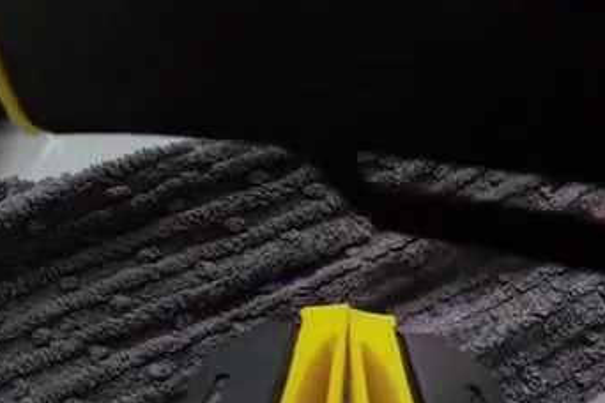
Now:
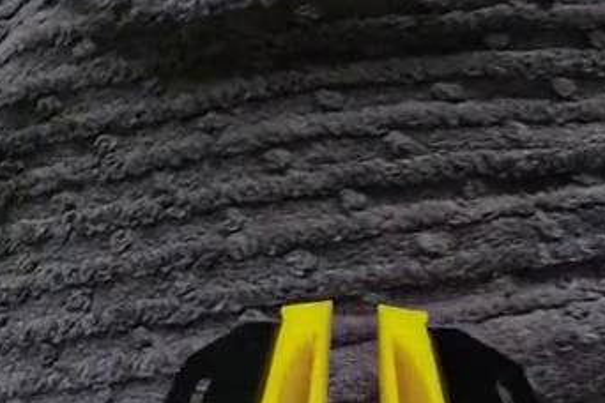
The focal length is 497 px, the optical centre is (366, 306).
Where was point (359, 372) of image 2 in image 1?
out of view
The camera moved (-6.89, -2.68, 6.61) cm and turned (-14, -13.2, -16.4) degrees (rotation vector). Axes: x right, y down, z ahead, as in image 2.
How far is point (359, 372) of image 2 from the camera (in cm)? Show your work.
In image 1: out of view, so can't triangulate
Estimated depth: about 18.7 cm
